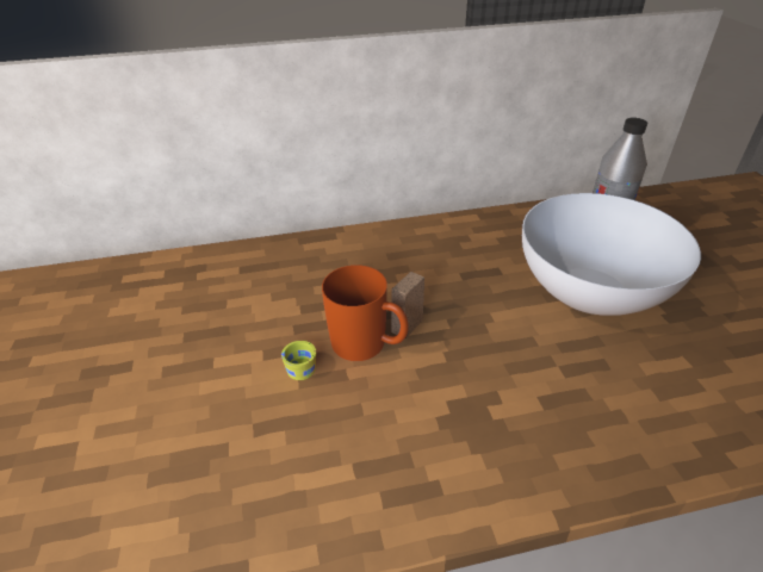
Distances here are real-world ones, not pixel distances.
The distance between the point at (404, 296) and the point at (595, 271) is 13.1 inches.
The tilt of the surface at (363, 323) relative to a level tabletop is 88°.
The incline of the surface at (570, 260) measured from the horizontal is 40°.
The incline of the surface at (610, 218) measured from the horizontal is 68°.
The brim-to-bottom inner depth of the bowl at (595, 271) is 3.8 inches.
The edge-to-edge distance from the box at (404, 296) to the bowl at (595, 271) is 5.7 inches.
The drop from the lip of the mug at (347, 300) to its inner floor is 3.8 inches.
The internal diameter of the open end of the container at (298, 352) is 1.4 inches.
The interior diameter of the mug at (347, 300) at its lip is 3.0 inches.
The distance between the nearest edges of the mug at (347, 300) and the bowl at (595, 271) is 7.4 inches.
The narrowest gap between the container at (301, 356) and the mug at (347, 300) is 1.0 inches.
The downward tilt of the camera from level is 40°.
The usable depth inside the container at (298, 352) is 1.0 inches.
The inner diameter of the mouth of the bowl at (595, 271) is 8.7 inches.
